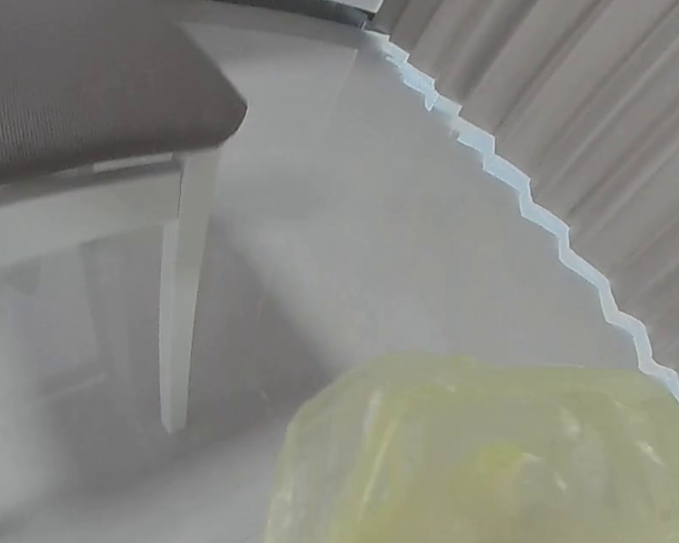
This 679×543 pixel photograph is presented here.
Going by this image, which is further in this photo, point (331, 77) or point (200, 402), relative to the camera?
point (331, 77)

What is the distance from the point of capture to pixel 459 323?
90.2 cm

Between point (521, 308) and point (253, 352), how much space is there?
66.1 cm

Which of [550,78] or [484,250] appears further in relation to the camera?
[550,78]

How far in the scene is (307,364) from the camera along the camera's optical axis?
71.2 centimetres

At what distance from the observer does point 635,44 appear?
3.744 feet

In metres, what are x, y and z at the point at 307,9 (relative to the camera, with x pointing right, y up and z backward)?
(-0.176, 1.106, -1.877)

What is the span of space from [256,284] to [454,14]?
1.43m

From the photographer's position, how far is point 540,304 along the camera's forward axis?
107.0 centimetres

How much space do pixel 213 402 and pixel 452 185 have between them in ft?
3.18

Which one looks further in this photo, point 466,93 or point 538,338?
point 466,93

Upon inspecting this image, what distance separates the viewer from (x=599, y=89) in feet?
4.10

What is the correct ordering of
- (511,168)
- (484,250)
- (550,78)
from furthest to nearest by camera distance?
1. (511,168)
2. (550,78)
3. (484,250)

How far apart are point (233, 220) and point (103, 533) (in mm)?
586

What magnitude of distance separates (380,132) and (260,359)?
0.91 metres

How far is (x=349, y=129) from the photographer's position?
1318 mm

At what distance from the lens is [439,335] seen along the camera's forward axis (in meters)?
0.86

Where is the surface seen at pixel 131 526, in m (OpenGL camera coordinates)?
(-0.264, -0.279, -0.468)

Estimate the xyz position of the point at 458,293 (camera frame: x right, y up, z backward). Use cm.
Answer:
(25.9, -4.4, -97.1)

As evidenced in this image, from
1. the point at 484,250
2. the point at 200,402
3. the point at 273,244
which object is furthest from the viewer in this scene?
the point at 484,250

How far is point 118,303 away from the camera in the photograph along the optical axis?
682 millimetres

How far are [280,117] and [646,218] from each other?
105.4 cm

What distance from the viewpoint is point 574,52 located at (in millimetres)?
1254
